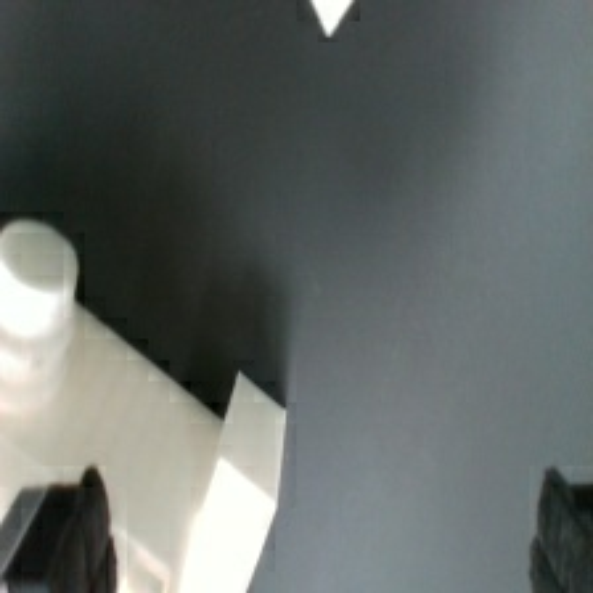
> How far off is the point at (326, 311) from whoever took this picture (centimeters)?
14.9
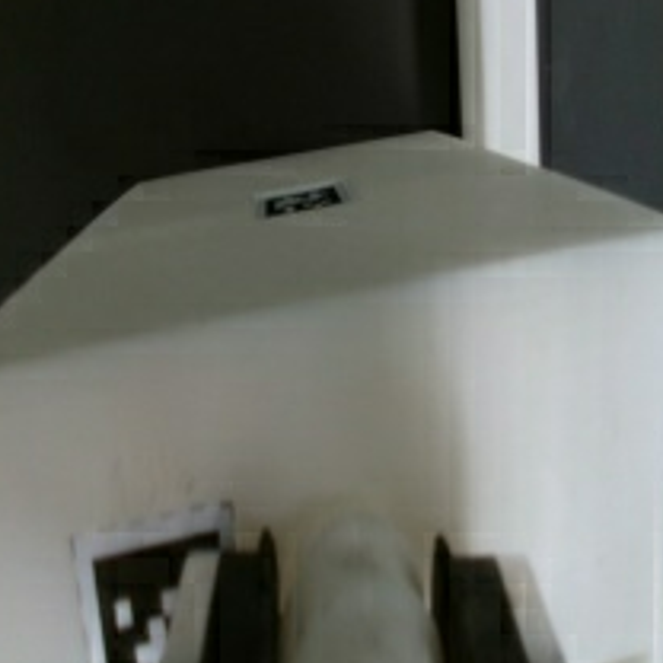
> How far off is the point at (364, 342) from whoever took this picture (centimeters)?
8.0
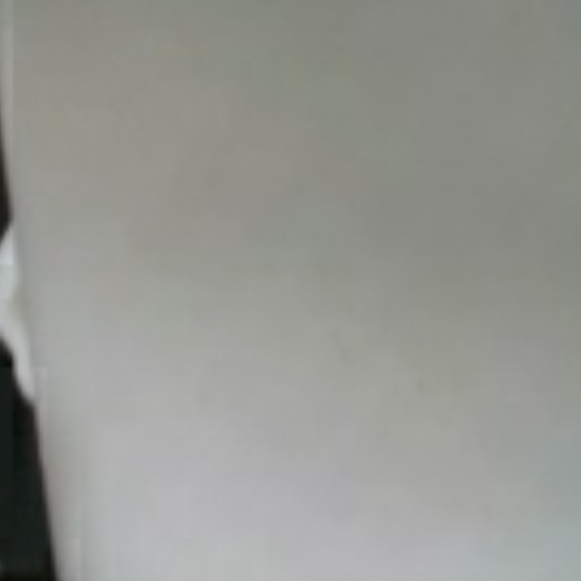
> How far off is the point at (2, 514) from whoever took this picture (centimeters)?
26.8
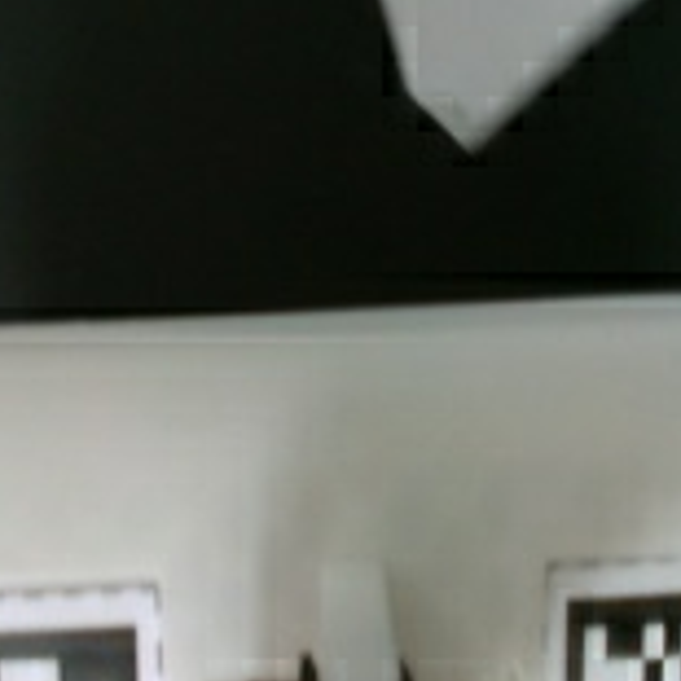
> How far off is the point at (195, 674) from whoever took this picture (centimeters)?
8.2
